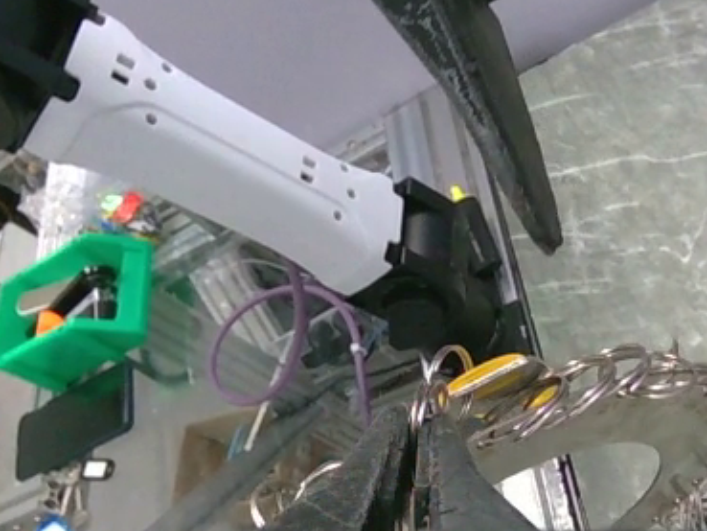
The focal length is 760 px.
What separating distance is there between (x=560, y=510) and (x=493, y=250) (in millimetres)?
212

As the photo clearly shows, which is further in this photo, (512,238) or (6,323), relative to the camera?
(6,323)

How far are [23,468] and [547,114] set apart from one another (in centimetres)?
63.2

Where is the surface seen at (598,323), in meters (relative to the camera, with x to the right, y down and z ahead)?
(0.175, 0.041, 0.521)

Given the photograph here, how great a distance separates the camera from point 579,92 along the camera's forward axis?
647 mm

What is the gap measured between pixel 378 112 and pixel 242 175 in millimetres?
412

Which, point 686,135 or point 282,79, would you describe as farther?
point 282,79

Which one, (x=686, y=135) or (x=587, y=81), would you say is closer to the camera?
(x=686, y=135)

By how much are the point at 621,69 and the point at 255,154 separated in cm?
37.7

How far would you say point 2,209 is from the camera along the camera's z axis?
141.5 centimetres

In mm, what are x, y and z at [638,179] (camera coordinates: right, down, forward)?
(219, -67, 564)

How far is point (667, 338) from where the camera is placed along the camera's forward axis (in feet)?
1.59

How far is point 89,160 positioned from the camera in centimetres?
38.6

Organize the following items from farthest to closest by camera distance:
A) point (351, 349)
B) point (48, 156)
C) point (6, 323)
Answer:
point (6, 323) > point (351, 349) > point (48, 156)

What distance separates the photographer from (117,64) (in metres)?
0.37

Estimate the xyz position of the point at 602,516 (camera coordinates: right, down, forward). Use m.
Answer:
(0.156, 0.158, 0.448)

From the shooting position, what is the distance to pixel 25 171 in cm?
121.6

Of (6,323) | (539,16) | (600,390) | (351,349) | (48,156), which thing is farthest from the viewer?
(6,323)

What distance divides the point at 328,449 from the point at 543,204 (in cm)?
51.3

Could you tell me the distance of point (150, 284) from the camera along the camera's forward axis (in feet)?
2.75

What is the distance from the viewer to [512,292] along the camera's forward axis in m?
0.57

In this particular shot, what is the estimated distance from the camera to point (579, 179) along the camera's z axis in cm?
59.9

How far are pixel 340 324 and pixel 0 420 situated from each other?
220.9 centimetres
